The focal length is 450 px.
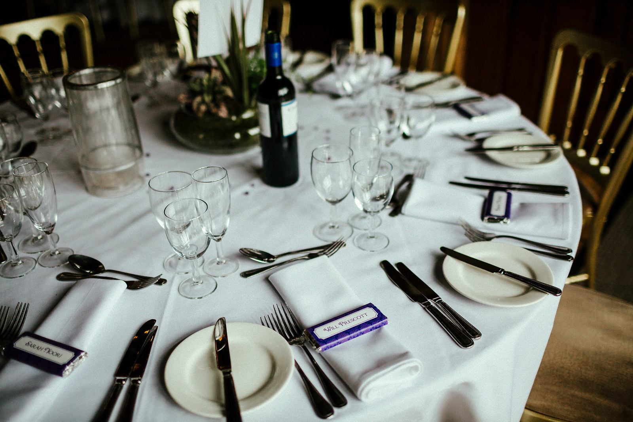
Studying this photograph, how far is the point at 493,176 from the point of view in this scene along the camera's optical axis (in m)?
1.34

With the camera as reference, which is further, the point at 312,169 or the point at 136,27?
the point at 136,27

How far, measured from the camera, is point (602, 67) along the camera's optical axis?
2.66m

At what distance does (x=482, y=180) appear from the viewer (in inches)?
51.3

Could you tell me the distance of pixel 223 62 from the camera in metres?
1.36

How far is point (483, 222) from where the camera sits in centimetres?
114

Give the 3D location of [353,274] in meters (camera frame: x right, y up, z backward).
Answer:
(0.08, -0.14, -0.98)

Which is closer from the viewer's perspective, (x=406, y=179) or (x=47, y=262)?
(x=47, y=262)

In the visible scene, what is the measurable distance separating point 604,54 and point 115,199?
181cm

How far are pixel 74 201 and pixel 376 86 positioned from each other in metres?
1.26

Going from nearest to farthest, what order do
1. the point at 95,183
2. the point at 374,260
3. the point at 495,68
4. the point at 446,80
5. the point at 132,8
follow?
1. the point at 374,260
2. the point at 95,183
3. the point at 446,80
4. the point at 495,68
5. the point at 132,8

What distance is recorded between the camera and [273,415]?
696 millimetres

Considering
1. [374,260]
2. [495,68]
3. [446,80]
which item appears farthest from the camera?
[495,68]

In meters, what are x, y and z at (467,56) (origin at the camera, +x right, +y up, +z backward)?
(1.18, 1.20, -3.49)

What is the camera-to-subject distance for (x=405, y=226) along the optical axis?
1.14m

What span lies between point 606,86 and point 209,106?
2.51 metres

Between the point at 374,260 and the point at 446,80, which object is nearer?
the point at 374,260

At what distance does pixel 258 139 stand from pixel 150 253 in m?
0.58

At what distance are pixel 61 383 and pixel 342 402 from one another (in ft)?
1.55

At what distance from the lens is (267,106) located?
1158mm

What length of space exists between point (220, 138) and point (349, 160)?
0.59 m

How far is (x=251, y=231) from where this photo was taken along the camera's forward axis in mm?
1147

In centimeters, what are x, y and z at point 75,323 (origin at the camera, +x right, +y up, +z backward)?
(-46, -22, -86)
